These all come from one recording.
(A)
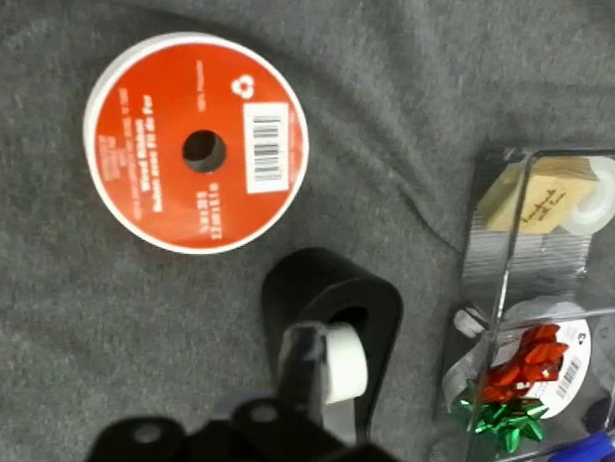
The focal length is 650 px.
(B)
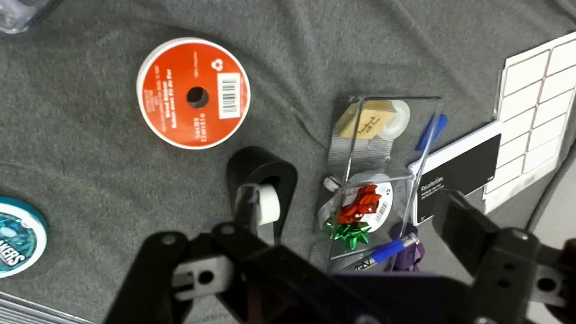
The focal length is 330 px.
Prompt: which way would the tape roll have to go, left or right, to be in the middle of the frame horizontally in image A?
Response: right

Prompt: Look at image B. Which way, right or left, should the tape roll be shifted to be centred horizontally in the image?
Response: right

